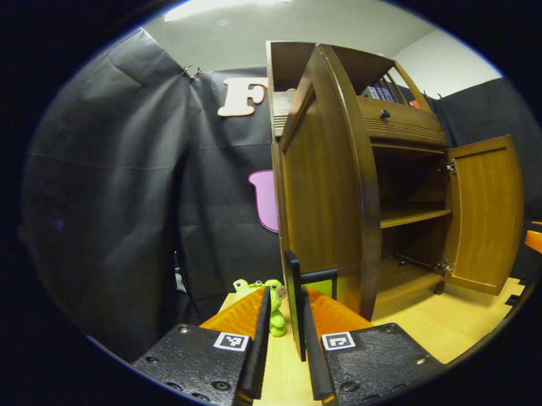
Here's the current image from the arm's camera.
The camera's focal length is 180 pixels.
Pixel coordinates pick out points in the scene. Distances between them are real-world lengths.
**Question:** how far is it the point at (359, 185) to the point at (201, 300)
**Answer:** roughly 0.768 metres

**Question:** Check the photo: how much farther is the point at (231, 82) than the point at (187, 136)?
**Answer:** roughly 0.112 metres

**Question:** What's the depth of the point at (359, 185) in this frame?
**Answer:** roughly 0.115 metres

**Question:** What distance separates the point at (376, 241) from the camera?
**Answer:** roughly 0.114 metres

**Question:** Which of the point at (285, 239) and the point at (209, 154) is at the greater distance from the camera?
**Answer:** the point at (209, 154)

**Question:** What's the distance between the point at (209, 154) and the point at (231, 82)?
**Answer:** roughly 0.503 metres

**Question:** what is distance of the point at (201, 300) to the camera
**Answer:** roughly 0.606 metres

